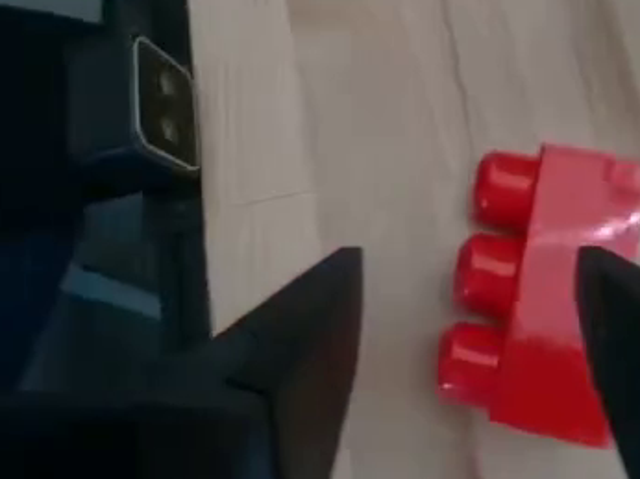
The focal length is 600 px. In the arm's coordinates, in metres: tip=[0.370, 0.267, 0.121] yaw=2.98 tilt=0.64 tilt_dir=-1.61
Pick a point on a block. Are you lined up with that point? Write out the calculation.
Block: at (546, 289)
Going straight down, the gripper lands at: (468, 297)
Error right in the picture ≈ 0.026 m
Error up in the picture ≈ 0.002 m
Picture right, in the arm's axes = (cos(yaw), sin(yaw)) = (cos(2.98), sin(2.98)) = (-0.987, 0.161)
Picture up, in the arm's axes = (-sin(yaw), cos(yaw)) = (-0.161, -0.987)
Move = error right * picture right + error up * picture up = 0.026 * (-0.987, 0.161) + 0.002 * (-0.161, -0.987) = (-0.026, 0.002) m
New position = tip + move = (0.370, 0.267) + (-0.026, 0.002) = (0.344, 0.269) m
Distance to move = sqrt((-0.026)^2 + 0.002^2) = 0.026 m
Lined up (within 0.02 m)? 0.026 >= 0.02, so no
